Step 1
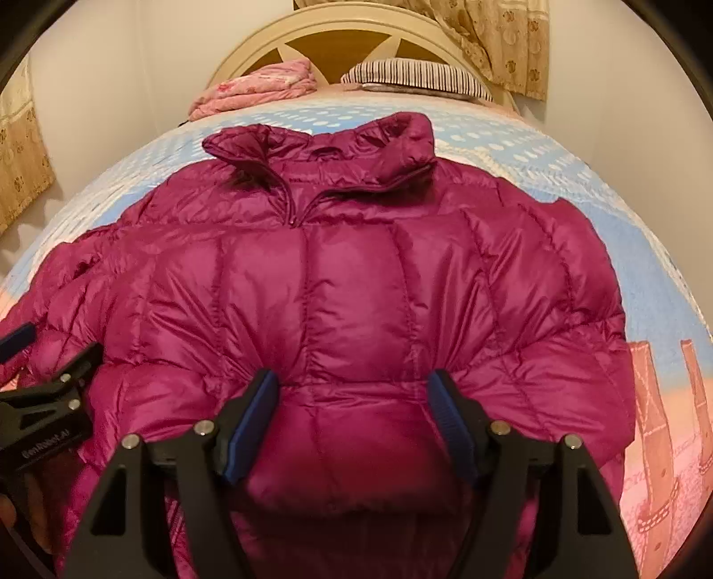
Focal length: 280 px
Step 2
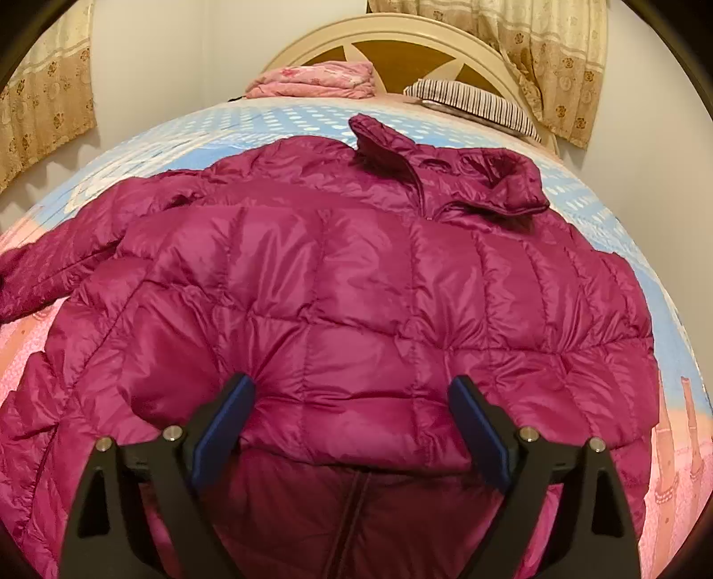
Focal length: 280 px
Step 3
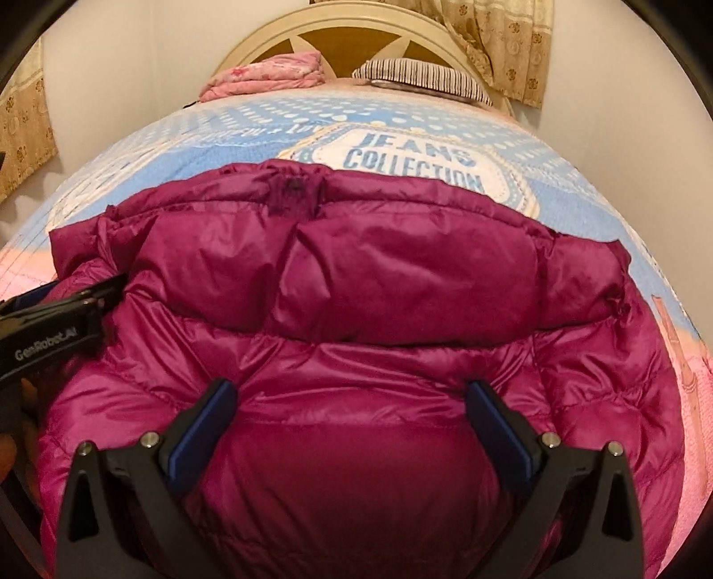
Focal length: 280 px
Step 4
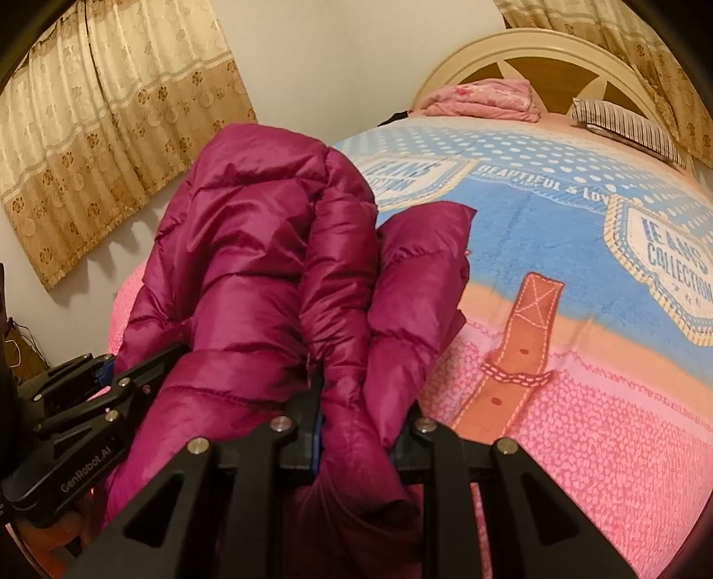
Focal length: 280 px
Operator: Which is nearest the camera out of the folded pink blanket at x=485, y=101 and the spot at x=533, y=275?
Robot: the spot at x=533, y=275
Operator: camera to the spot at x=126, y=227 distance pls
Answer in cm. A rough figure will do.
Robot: 99 cm
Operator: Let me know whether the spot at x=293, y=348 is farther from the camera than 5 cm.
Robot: yes
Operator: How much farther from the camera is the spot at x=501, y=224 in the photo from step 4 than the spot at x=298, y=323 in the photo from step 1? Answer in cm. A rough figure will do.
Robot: 19 cm
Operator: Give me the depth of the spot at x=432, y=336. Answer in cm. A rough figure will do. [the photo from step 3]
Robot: 11 cm
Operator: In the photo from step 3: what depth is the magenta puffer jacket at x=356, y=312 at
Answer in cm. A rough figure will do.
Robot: 10 cm
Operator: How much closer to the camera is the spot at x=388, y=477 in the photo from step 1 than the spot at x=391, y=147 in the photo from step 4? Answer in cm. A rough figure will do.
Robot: 57 cm
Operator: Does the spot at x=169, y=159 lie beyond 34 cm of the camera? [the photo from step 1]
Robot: yes
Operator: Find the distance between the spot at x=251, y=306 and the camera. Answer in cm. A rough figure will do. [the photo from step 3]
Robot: 11 cm
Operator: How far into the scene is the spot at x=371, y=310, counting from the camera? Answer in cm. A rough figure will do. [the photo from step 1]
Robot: 11 cm
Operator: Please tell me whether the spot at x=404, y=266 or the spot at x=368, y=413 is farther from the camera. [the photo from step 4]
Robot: the spot at x=404, y=266
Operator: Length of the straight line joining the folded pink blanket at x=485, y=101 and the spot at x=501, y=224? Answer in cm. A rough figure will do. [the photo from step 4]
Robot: 112 cm
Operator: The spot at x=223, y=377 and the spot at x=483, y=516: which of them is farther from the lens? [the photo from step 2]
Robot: the spot at x=223, y=377
